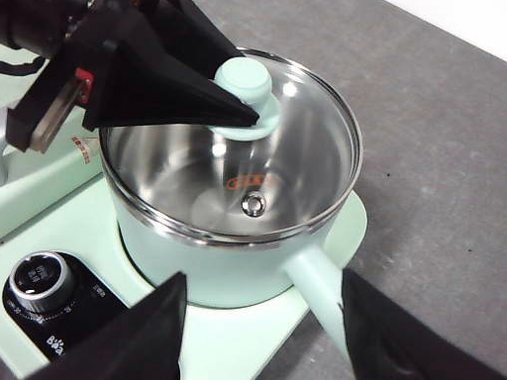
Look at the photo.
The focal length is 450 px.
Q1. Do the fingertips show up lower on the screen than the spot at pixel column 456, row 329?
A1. No.

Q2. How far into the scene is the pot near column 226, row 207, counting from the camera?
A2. 13.5 inches.

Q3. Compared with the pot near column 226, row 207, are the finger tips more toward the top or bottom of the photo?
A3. Bottom.

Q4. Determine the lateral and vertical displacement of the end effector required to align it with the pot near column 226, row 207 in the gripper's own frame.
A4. 1.1 inches left, 2.9 inches down.

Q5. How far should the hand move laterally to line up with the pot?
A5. 1.1 inches left.

